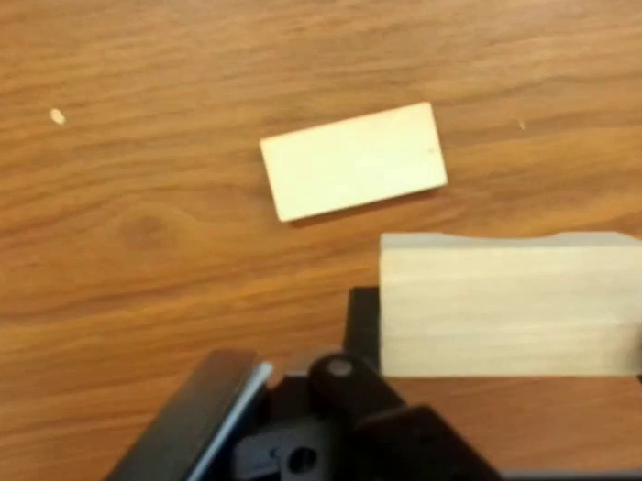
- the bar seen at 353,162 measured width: 3.0 centimeters
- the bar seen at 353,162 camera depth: 23.2 centimeters
